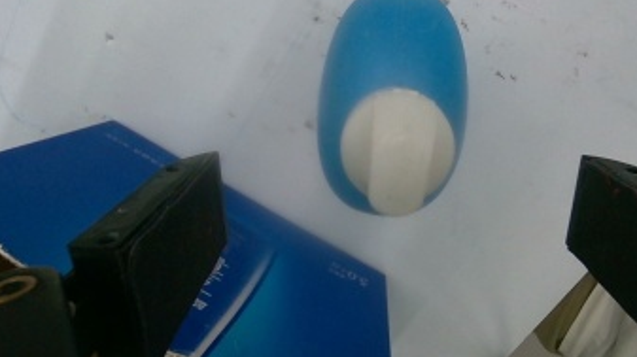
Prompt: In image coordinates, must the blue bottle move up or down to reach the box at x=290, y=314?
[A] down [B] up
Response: A

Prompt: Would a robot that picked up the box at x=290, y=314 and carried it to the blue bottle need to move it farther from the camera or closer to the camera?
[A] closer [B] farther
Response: A

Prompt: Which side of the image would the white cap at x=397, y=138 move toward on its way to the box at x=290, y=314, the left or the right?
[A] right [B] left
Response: B

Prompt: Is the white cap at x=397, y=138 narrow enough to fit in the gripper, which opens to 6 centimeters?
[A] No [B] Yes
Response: B

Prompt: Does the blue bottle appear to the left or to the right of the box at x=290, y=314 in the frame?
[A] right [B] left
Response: A

